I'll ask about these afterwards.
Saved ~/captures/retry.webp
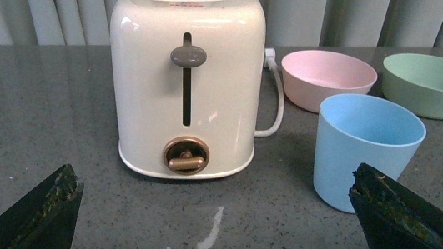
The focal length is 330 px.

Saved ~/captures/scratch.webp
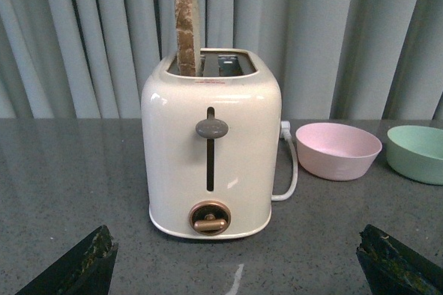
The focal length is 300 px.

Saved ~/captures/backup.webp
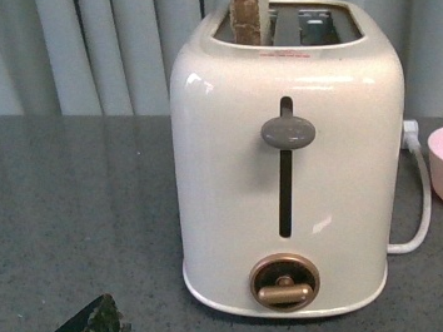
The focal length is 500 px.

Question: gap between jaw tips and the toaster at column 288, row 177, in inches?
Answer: 5.9

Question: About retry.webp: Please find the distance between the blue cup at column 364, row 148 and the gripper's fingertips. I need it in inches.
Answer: 7.2

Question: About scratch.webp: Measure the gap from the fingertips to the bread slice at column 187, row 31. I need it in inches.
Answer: 9.4

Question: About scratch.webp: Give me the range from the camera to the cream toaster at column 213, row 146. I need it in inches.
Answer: 9.7

